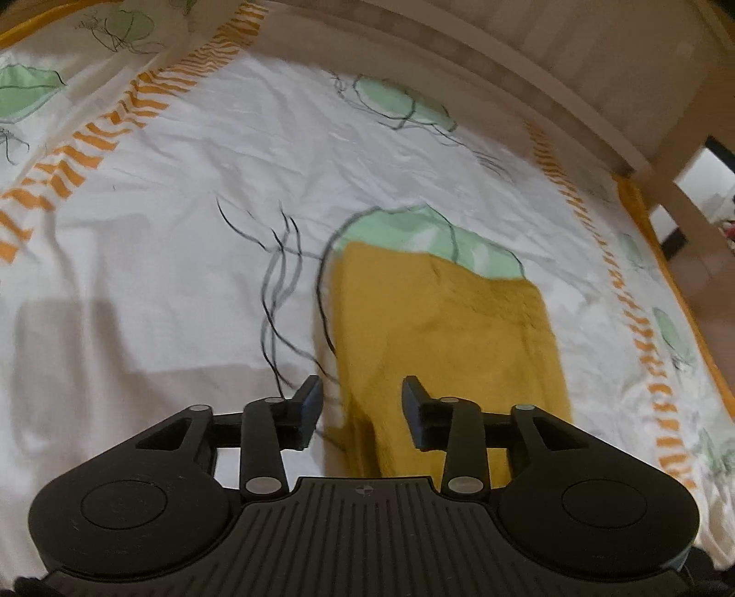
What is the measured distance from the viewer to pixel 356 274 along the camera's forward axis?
26.6cm

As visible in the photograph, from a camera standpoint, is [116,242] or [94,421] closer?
[94,421]

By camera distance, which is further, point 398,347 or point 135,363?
point 398,347

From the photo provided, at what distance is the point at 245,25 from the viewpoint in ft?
1.798

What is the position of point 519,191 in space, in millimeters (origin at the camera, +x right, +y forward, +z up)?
(266, 517, 196)

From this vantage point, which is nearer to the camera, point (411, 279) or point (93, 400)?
point (93, 400)

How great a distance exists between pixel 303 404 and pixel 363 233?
0.216 m

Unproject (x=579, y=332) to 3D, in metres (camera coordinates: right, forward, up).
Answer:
(0.256, 0.346, -0.030)

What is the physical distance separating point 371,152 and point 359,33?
1.896 ft

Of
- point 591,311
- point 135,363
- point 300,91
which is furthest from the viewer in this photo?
point 300,91

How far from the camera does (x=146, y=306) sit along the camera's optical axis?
184 mm

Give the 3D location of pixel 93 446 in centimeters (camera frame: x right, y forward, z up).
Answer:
(-13.9, 12.4, -7.2)

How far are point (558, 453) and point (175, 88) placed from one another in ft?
1.725

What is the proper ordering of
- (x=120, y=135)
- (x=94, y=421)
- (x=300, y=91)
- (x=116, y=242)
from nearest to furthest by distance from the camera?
(x=94, y=421)
(x=116, y=242)
(x=120, y=135)
(x=300, y=91)

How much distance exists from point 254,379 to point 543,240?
0.424 meters

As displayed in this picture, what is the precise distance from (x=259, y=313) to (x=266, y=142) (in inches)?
8.89

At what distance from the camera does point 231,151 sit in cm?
30.5

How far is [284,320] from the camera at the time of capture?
0.735 ft

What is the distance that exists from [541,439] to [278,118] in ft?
1.437

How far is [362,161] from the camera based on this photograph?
1.254 ft

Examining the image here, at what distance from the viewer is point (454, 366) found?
0.243 metres

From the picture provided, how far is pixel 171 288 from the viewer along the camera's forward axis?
199 mm

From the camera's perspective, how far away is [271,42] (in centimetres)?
56.1
